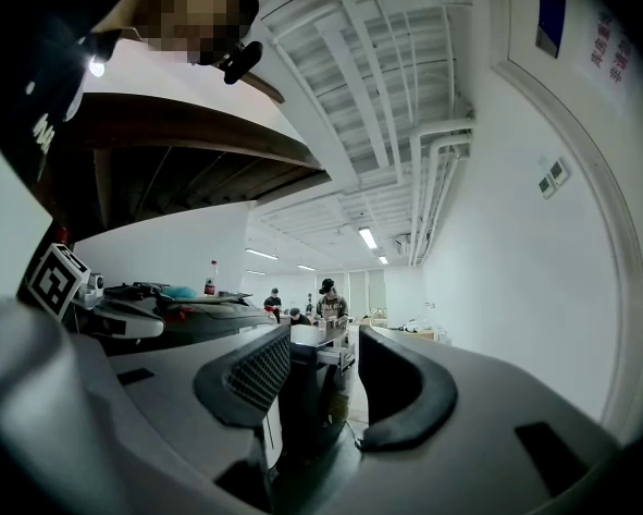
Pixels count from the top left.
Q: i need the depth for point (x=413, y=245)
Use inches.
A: 139.7 in.
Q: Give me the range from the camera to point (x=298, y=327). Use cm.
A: 147.8 cm.
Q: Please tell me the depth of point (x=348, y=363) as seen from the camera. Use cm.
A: 86.4 cm.
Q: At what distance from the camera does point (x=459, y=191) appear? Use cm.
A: 142.4 cm.
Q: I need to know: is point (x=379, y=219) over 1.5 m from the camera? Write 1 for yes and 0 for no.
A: 1
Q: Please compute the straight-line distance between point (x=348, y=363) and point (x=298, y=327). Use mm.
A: 718 mm.
